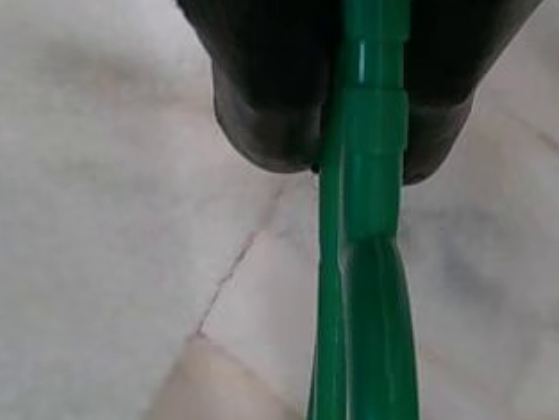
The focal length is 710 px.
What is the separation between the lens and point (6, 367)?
2.077ft

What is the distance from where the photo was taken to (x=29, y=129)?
60.6cm

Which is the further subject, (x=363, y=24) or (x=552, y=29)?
(x=552, y=29)

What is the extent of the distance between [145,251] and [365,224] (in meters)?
0.571

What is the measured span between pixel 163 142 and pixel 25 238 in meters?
0.145

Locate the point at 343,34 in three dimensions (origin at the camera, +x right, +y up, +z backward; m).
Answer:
(0.006, 0.016, -0.063)

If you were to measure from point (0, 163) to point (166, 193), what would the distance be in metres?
0.142

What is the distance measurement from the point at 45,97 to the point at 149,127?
8.9cm

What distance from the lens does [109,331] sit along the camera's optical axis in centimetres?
62.7

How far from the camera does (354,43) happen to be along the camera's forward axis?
0.061m

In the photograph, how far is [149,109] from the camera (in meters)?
0.602

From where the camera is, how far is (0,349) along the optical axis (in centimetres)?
63.1

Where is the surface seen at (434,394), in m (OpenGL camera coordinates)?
(0.140, -0.166, -0.631)

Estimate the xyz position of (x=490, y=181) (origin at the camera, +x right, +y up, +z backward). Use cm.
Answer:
(18.2, 2.6, -60.4)

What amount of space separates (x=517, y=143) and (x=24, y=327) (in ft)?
1.498

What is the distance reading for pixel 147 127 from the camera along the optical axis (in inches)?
23.77

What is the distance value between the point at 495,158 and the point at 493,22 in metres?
0.561

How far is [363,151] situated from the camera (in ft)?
0.199

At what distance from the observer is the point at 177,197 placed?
61.1 centimetres

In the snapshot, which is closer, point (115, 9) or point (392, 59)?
point (392, 59)
